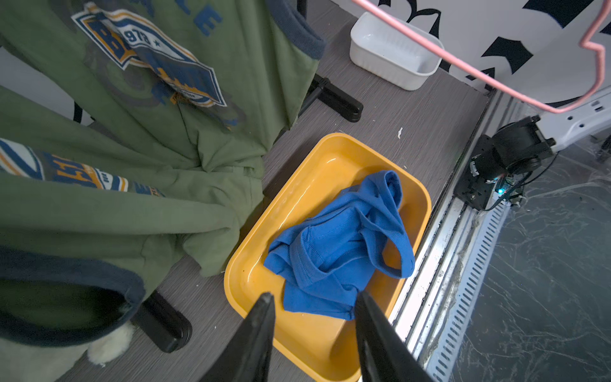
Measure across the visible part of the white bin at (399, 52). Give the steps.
True span ≈ 24.0 cm
Opposite edges: (351, 31), (426, 79)
Span in the image = √((426 − 351)² + (79 − 31)²) = 89 px
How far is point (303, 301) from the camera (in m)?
0.374
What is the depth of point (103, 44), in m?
0.251
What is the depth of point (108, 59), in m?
0.258
